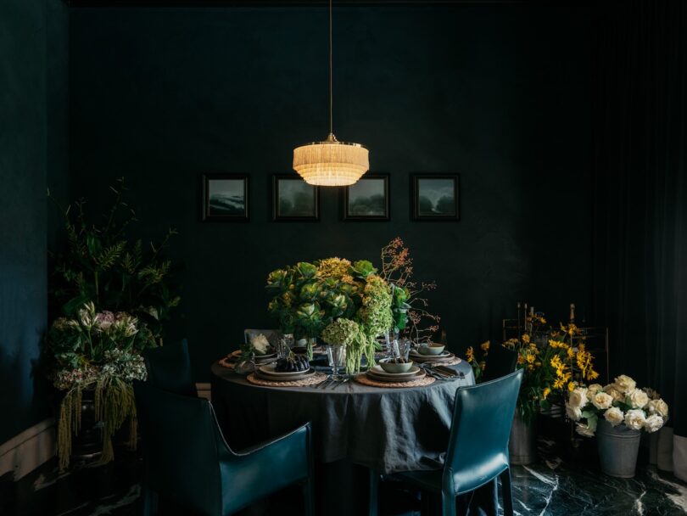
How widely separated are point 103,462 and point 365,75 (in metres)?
3.44

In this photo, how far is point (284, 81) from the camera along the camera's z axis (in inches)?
175

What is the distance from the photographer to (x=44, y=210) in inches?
140

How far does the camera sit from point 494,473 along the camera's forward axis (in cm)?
217

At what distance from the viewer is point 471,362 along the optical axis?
4.00m

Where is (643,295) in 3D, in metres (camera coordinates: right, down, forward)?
(2.04, 0.26, 3.65)

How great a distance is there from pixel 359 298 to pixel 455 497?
0.94 m

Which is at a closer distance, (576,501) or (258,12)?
(576,501)

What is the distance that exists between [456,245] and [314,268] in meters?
2.21

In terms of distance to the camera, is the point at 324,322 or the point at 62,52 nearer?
the point at 324,322

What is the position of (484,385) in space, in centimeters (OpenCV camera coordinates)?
(53, 48, 202)

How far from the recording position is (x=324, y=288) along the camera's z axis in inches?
96.8

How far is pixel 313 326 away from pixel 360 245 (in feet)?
6.75

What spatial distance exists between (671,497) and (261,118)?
12.5ft

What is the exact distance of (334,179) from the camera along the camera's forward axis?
310 centimetres

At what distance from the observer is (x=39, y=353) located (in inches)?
137

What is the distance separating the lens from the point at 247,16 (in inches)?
175

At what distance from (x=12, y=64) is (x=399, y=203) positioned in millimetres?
2816

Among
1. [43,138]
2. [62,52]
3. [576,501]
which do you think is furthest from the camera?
[62,52]

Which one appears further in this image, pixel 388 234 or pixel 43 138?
pixel 388 234

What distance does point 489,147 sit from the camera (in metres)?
4.42

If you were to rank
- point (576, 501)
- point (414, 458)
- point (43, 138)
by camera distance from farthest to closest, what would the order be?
point (43, 138) → point (576, 501) → point (414, 458)

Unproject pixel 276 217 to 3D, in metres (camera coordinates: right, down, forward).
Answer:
(-0.55, -0.33, 4.41)
